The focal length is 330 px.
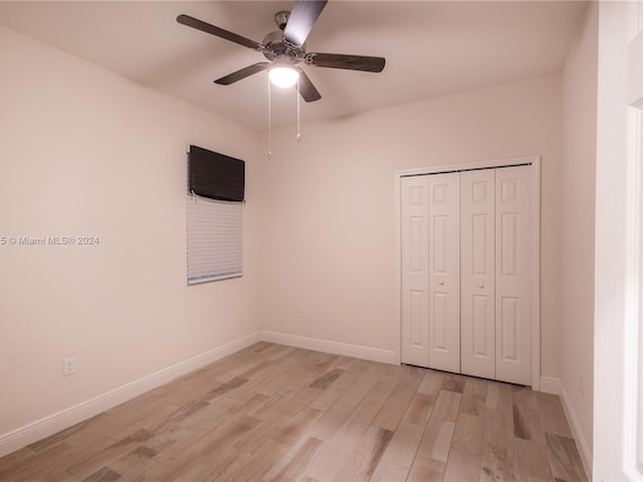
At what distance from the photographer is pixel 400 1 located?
1926 millimetres

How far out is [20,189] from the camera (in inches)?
85.1

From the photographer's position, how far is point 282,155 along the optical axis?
165 inches

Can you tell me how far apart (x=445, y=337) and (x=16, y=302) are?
350cm

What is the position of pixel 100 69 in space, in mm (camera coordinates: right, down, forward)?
(-1764, -1366, 2589)

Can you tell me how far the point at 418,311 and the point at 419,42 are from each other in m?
2.42

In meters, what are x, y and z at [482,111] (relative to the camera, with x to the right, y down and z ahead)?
(1.51, -1.22, 3.11)

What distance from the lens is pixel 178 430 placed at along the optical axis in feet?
7.61

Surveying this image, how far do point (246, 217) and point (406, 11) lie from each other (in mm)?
2803

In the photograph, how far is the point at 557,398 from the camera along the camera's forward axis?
109 inches

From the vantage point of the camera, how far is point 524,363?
2968 mm

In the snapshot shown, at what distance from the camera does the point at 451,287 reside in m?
3.28

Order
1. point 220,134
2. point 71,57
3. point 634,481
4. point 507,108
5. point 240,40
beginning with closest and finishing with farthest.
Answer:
1. point 634,481
2. point 240,40
3. point 71,57
4. point 507,108
5. point 220,134

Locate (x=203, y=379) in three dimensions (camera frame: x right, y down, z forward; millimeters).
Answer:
(-1141, 1337, 3150)

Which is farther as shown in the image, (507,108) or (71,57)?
(507,108)

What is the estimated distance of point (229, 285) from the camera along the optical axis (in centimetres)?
387

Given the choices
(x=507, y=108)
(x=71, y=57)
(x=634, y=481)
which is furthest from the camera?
(x=507, y=108)

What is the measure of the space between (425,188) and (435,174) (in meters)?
0.16

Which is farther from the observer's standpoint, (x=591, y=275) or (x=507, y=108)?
(x=507, y=108)

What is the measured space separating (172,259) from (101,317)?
79 centimetres

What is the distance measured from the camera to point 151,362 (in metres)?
2.98

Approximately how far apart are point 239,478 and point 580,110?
10.2ft

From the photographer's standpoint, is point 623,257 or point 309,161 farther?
point 309,161
